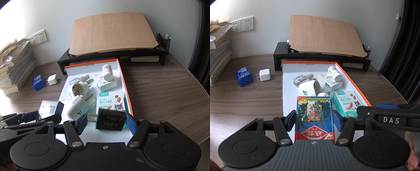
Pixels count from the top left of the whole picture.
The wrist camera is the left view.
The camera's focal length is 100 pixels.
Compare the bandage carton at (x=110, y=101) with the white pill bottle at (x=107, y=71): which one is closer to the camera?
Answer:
the bandage carton
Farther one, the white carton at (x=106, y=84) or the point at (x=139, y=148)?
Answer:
the white carton at (x=106, y=84)
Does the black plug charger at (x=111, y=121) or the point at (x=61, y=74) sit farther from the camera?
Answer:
the point at (x=61, y=74)
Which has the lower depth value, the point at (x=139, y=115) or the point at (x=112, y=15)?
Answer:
the point at (x=139, y=115)
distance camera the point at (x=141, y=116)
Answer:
0.236 m
